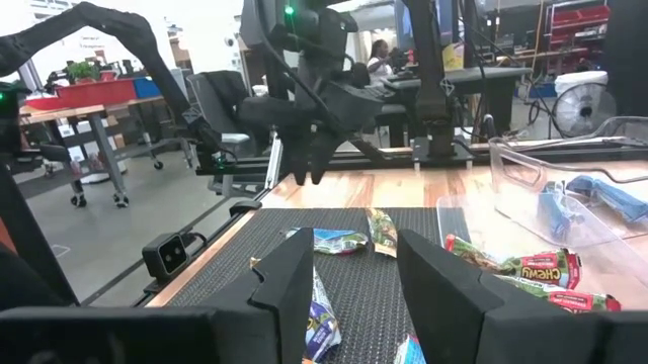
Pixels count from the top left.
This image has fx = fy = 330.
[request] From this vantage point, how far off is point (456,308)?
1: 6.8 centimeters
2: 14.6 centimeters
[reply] 1
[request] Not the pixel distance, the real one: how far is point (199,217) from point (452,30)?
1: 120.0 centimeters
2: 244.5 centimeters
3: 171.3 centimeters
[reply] 2
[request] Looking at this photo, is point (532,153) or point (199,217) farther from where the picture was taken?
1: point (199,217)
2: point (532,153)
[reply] 1
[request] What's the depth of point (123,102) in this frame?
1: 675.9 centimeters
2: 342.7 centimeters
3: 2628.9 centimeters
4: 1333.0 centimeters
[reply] 2
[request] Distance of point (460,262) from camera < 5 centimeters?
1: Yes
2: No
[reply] 2
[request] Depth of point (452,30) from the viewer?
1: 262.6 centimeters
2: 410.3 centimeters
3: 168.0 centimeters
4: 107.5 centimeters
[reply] 4
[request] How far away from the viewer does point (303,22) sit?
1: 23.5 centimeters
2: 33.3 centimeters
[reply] 2
